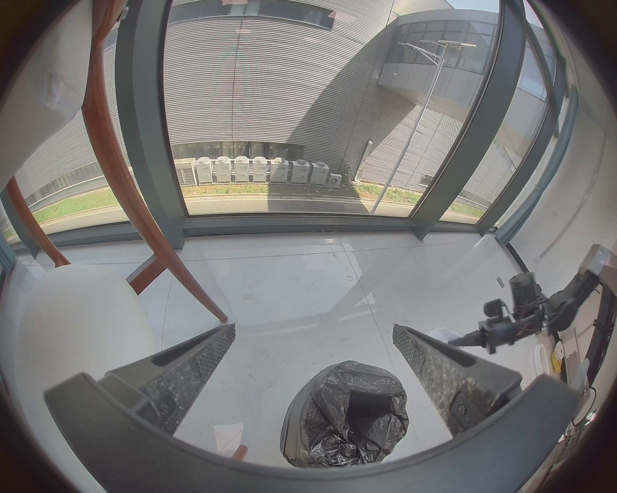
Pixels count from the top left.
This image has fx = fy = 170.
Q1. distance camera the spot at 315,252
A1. 80.1 centimeters.

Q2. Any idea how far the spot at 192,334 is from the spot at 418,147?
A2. 128.8 centimeters.

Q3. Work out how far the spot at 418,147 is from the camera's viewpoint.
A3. 70.0 centimeters.

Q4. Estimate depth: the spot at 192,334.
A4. 45.0 centimeters.

